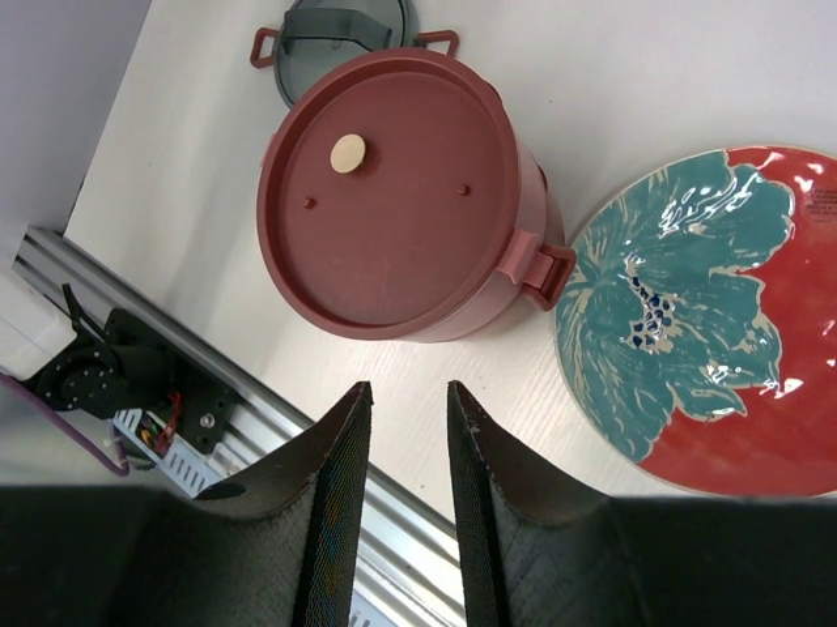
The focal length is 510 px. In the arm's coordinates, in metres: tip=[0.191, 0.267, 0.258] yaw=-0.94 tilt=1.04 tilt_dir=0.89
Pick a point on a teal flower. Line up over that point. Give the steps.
Teal flower: pixel (663, 329)
Going straight down, the gripper lands at: (546, 379)
Gap right in the picture: about 0.079 m
Gap up in the picture: about 0.033 m
Picture right, in the arm's axes = (cos(yaw), sin(yaw)) = (cos(-0.94), sin(-0.94)) = (0.590, -0.808)
Picture up, in the arm's axes = (-sin(yaw), cos(yaw)) = (0.808, 0.590)
Move = gap right * picture right + gap up * picture up = 0.079 * (0.590, -0.808) + 0.033 * (0.808, 0.590) = (0.073, -0.044) m
New position = tip + move = (0.191, 0.267) + (0.073, -0.044) = (0.264, 0.223) m
Length of the move = sqrt(0.073^2 + (-0.044)^2) = 0.085 m
Already lined up (within 0.02 m)? 0.085 >= 0.02, so no
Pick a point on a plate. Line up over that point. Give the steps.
Plate: pixel (696, 314)
Going straight down, the gripper lands at: (546, 379)
Gap right in the picture: about 0.099 m
Gap up in the picture: about 0.042 m
Picture right, in the arm's axes = (cos(yaw), sin(yaw)) = (cos(-0.94), sin(-0.94)) = (0.590, -0.808)
Picture up, in the arm's axes = (-sin(yaw), cos(yaw)) = (0.808, 0.590)
Move = gap right * picture right + gap up * picture up = 0.099 * (0.590, -0.808) + 0.042 * (0.808, 0.590) = (0.092, -0.055) m
New position = tip + move = (0.191, 0.267) + (0.092, -0.055) = (0.283, 0.212) m
Length of the move = sqrt(0.092^2 + (-0.055)^2) = 0.107 m
Already lined up (within 0.02 m)? 0.107 >= 0.02, so no
